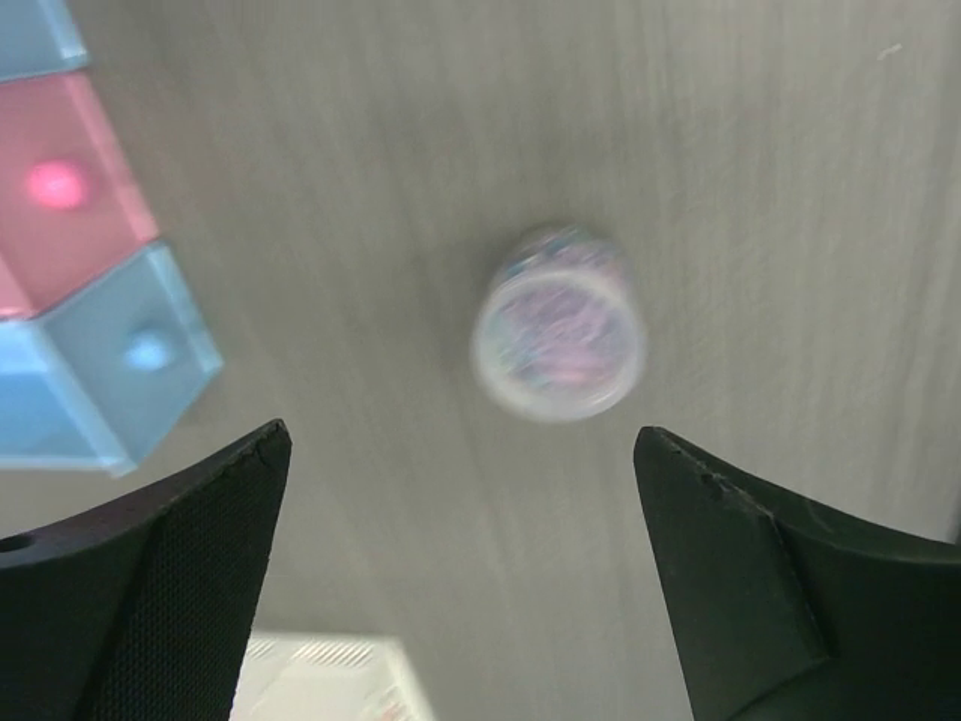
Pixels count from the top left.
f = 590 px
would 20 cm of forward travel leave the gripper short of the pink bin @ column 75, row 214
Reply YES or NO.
NO

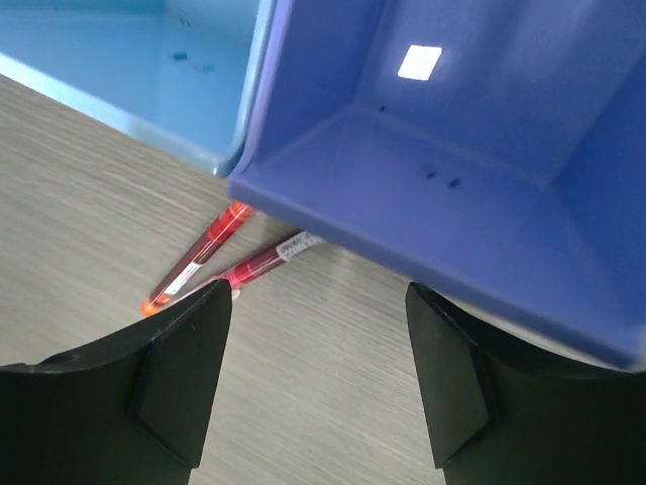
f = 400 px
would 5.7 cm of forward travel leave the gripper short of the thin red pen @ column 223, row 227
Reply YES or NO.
NO

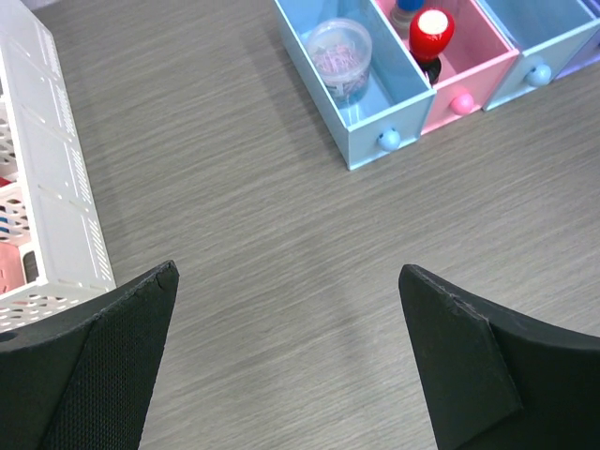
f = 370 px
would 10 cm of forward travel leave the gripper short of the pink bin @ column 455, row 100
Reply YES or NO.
YES

